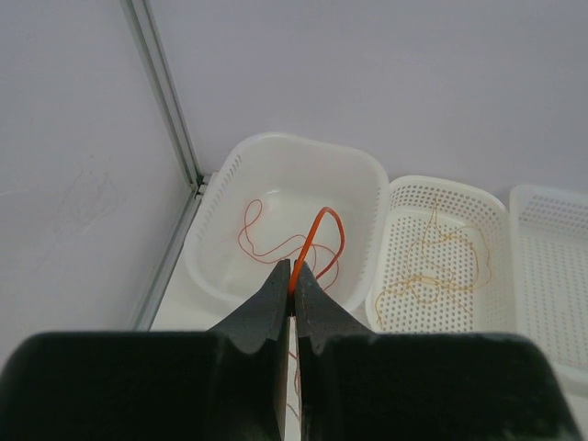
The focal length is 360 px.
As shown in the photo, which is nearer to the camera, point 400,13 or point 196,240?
point 400,13

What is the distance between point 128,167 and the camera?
0.59 m

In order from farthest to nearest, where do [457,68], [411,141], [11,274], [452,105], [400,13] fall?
[411,141]
[452,105]
[457,68]
[400,13]
[11,274]

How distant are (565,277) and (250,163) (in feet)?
2.12

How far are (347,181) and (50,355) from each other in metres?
0.70

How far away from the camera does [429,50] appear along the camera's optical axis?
51.2 cm

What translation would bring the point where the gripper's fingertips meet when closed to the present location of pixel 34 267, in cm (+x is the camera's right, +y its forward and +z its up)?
(-31.2, 27.8, -3.3)

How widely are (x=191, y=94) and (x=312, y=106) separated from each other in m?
0.22

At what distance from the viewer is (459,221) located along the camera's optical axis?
0.74 m

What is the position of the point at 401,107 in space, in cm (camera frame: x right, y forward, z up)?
(17.5, 59.9, 19.7)

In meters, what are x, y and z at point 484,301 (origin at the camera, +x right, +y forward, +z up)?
(0.341, 0.646, -0.137)

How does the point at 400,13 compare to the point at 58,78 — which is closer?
the point at 58,78

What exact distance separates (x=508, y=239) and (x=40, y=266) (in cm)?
71.5

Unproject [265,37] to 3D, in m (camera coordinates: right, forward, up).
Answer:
(-0.047, 0.540, 0.285)

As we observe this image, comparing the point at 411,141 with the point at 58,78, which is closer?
the point at 58,78

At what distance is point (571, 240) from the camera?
2.382 feet

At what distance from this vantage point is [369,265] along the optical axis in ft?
1.76

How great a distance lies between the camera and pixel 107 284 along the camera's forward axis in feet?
1.91

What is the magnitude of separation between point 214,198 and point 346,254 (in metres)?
0.28

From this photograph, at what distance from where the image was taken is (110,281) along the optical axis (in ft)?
1.93

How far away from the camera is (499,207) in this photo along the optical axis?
0.68m

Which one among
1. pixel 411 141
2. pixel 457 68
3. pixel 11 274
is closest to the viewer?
pixel 11 274

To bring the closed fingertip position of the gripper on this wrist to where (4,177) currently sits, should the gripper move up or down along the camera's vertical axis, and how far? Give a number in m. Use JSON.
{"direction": "up", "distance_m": 0.067}

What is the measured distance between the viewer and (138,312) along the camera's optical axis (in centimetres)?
67.1

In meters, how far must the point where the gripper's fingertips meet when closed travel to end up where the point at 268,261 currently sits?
0.56

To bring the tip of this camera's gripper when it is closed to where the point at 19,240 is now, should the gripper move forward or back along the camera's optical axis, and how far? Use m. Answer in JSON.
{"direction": "forward", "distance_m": 0.251}

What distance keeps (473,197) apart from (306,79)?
398 millimetres
